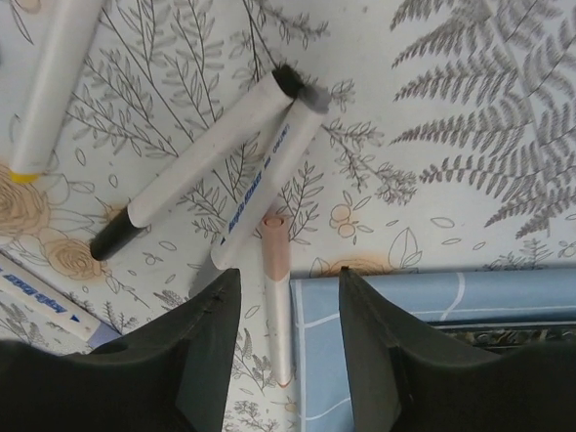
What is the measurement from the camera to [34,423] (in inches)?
1.42

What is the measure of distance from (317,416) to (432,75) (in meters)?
0.214

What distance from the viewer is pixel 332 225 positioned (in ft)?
0.593

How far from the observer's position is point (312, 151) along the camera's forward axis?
6.30 inches

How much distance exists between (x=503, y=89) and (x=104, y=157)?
161mm

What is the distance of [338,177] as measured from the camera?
6.56 inches

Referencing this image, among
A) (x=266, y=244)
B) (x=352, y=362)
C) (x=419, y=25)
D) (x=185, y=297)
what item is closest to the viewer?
(x=352, y=362)

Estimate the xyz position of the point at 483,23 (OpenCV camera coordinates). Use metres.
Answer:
(0.069, -0.067, 0.134)

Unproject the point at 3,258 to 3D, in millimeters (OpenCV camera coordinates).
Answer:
(-138, 21, 186)

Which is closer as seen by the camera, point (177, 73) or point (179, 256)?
point (177, 73)

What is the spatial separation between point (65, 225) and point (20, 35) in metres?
0.081

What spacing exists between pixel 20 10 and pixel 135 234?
0.296 feet

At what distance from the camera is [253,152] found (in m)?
0.160

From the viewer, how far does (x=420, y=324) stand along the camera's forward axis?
90 millimetres

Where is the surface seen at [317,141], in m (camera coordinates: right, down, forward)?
(0.012, -0.030, 0.157)

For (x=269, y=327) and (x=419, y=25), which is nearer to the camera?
(x=419, y=25)

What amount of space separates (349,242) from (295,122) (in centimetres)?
7.0

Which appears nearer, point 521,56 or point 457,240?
point 521,56

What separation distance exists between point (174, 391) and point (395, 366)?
3.8 cm

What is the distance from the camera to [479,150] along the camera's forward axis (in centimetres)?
16.0

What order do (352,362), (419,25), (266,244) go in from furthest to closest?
(266,244), (419,25), (352,362)

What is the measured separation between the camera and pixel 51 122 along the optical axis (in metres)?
0.146

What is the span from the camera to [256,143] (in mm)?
157
